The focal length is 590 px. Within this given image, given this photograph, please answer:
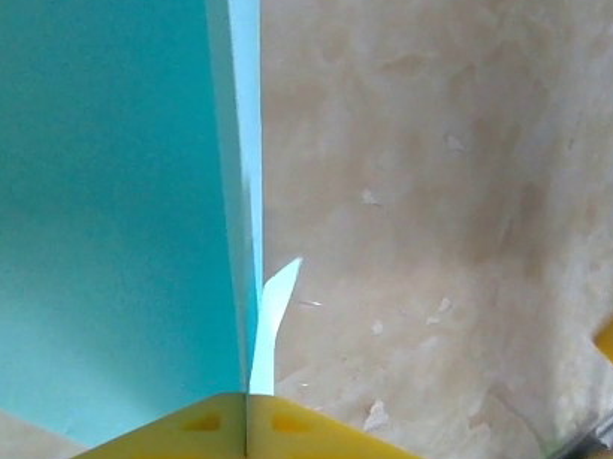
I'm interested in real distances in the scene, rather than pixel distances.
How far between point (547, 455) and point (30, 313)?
405 mm

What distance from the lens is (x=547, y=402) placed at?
399 millimetres

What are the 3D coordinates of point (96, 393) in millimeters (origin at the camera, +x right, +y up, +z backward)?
(-48, -38, -132)

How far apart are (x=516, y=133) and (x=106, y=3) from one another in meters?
0.210

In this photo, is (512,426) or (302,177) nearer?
(302,177)

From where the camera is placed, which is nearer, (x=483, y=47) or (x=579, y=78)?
(x=483, y=47)

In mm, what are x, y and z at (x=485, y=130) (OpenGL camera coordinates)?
(74, 41, -254)

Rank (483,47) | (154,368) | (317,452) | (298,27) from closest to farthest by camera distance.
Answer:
(317,452)
(154,368)
(298,27)
(483,47)

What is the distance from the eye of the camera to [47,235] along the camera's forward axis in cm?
11.6

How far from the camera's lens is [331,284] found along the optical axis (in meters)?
0.206

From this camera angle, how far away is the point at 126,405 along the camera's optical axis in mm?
137

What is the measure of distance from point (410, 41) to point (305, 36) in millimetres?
51

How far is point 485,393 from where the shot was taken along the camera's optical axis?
12.78 inches

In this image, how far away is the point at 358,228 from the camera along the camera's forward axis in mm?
209

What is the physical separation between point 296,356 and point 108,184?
10.5 centimetres

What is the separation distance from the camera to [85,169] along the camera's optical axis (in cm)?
11.7

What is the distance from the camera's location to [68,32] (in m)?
0.109

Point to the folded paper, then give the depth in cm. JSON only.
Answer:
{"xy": [27, 145], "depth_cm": 10.9}
